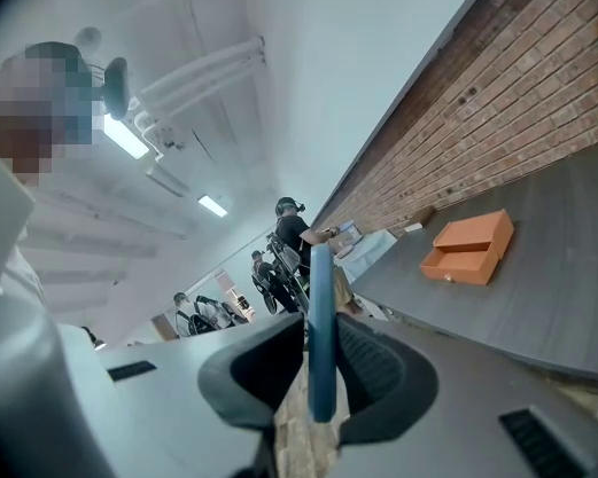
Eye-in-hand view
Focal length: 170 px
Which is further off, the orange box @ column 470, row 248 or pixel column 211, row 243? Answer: pixel column 211, row 243
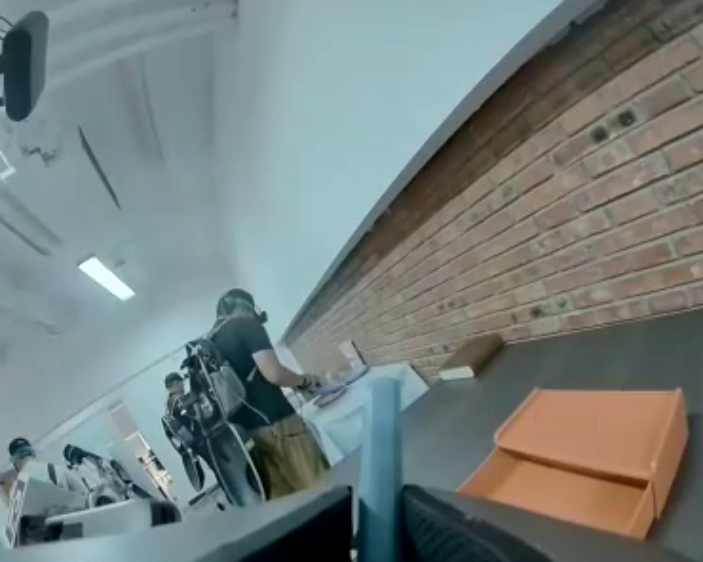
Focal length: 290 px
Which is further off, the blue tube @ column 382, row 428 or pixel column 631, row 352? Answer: pixel column 631, row 352
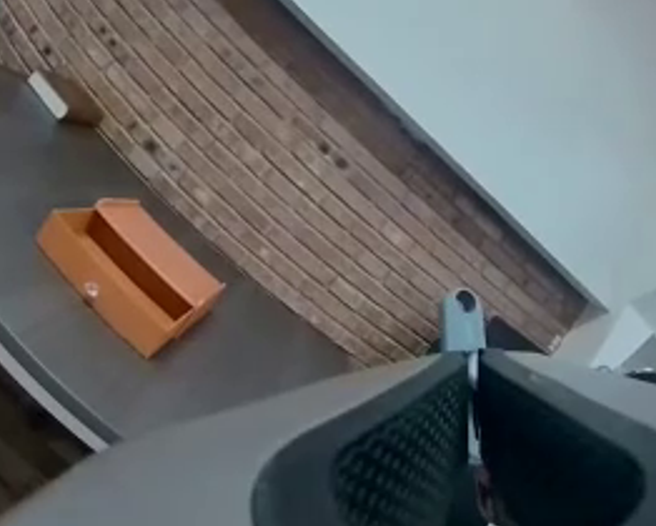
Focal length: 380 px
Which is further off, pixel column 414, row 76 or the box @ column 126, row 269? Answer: pixel column 414, row 76
